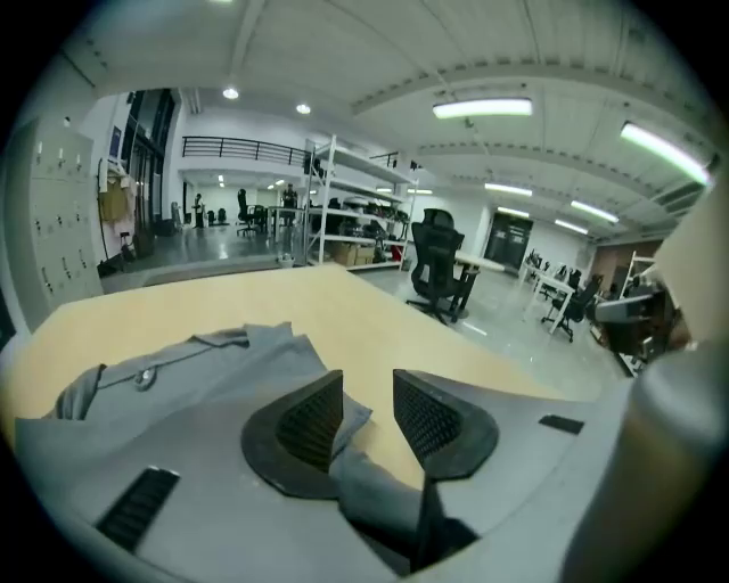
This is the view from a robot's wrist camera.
Please report the distance between the lens and the surface at (x=373, y=303). Answer in feet. 1.4 feet.
How far is the surface at (x=488, y=305) from me, looking through this camera (feet)? 8.7 feet.
If I drew a straight line from the surface at (x=459, y=374) to the surface at (x=373, y=303), how long would it be (feet)? 0.8 feet.
The surface at (x=489, y=287) and the surface at (x=357, y=263): which of them is farther from the lens? The surface at (x=489, y=287).
How much further away from here is the surface at (x=244, y=284) than the surface at (x=459, y=374) (feet)? 0.5 feet.
